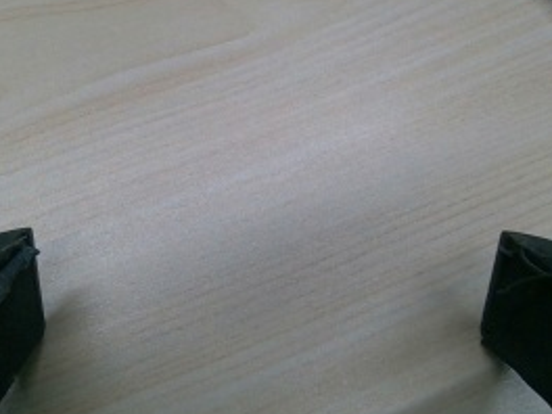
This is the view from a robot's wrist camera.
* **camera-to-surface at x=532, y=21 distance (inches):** 6
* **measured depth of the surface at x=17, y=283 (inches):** 3
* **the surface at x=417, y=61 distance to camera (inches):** 5
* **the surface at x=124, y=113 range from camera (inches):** 5
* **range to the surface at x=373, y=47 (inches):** 5
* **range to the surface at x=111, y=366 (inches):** 3
